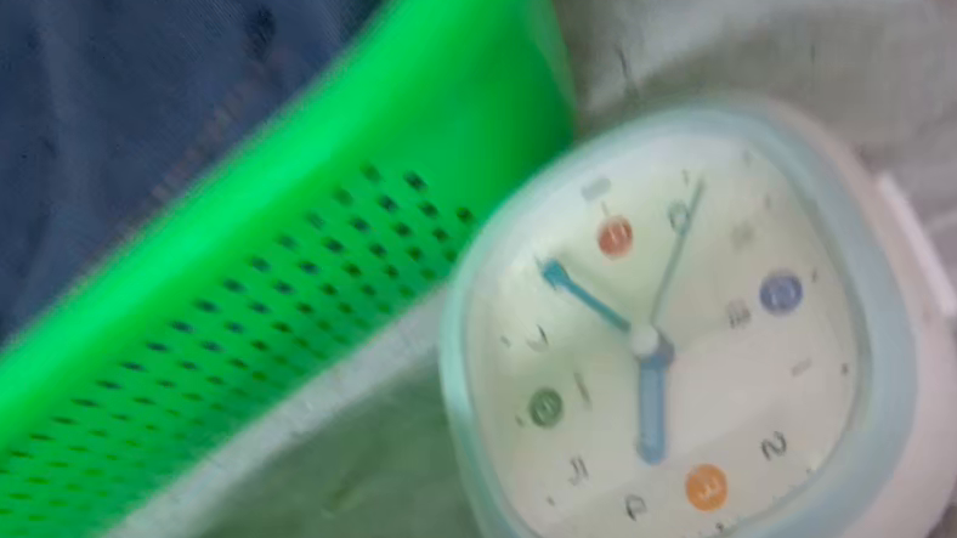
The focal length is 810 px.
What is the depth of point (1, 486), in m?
0.189
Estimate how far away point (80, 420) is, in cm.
18.2
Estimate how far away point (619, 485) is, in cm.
15.6
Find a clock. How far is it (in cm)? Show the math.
Position in the image: (696, 374)
Edges: (459, 466), (952, 290)
Size in pixels = sqrt((952 - 459)**2 + (466 - 290)**2) = 523 px
True size ~ 9.8 cm
Distance = focal length * true size / size in pixels = 810 * 9.8 / 523 = 15.2 cm
